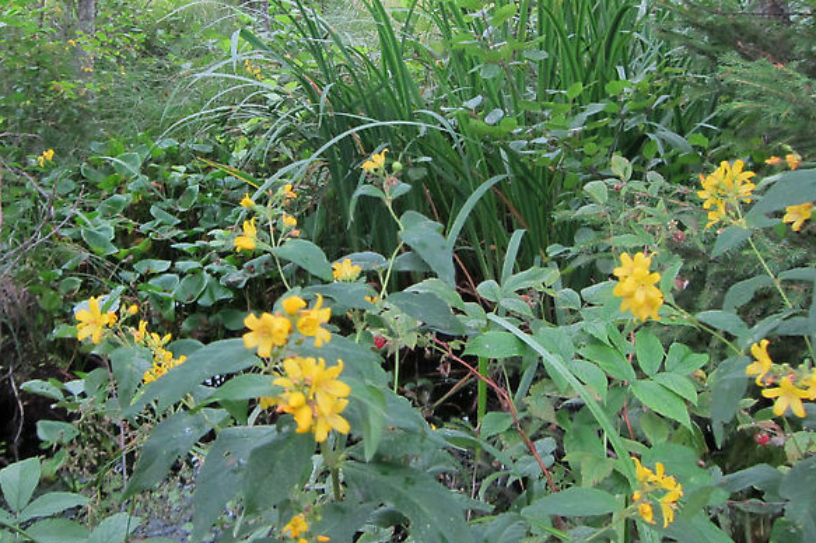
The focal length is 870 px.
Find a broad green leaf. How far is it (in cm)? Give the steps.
Position in the image: (193, 372)
Opposite edges: (125, 412), (245, 346)
Size in the image = sqrt((245 - 125)**2 + (412 - 346)**2) = 137 px
Physical size ~ 6.4 cm
Distance = focal length * physical size / size in the image = 870 * 6.4 / 137 = 40.6 cm
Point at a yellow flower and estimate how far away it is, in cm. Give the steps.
Position in the image: (314, 396)
Opposite edges: (293, 357), (340, 433)
Size in the image = sqrt((340 - 293)**2 + (433 - 357)**2) = 89 px
Physical size ~ 3.9 cm
Distance = focal length * physical size / size in the image = 870 * 3.9 / 89 = 38.1 cm
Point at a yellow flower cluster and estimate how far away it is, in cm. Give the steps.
Position in the image: (300, 371)
Opposite edges: (279, 301), (328, 437)
Size in the image = sqrt((328 - 279)**2 + (437 - 301)**2) = 145 px
Physical size ~ 6.4 cm
Distance = focal length * physical size / size in the image = 870 * 6.4 / 145 = 38.4 cm
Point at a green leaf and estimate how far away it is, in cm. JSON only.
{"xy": [811, 185], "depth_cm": 41.0}
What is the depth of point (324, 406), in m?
0.38
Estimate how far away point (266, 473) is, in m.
0.39
